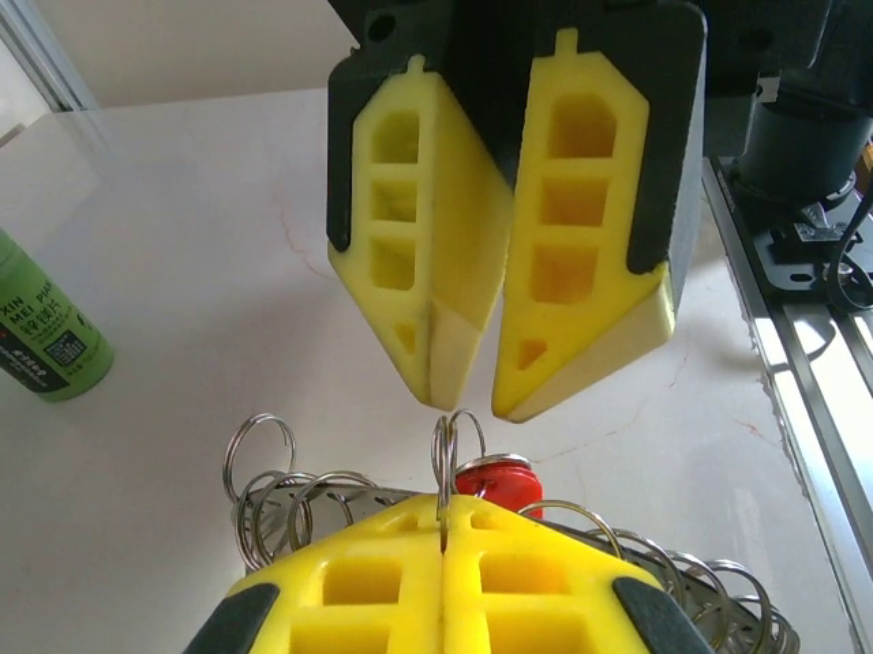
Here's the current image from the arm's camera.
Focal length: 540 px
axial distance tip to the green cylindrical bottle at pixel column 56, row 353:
19.1 cm.
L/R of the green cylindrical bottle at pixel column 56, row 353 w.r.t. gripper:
Left.
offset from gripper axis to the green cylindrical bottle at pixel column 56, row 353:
Left 21.7 cm, down 7.1 cm.
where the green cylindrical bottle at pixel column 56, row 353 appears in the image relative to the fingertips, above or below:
Above.
